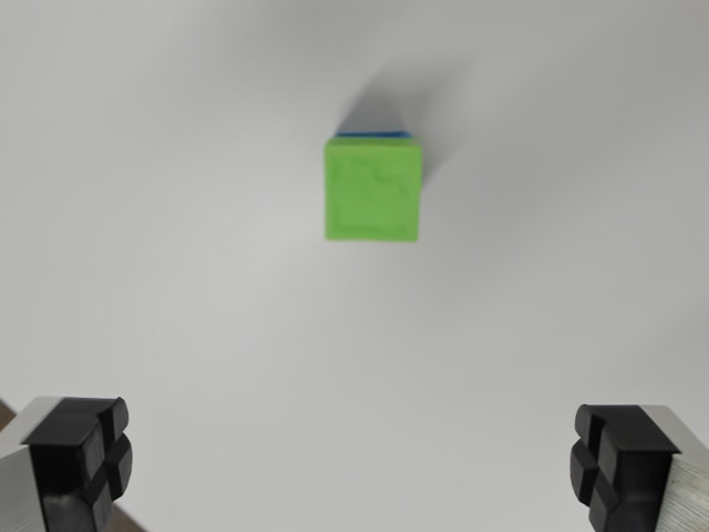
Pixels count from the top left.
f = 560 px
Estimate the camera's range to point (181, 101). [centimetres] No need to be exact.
40 centimeters
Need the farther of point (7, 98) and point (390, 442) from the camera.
point (390, 442)
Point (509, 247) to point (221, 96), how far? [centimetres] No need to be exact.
24 centimeters
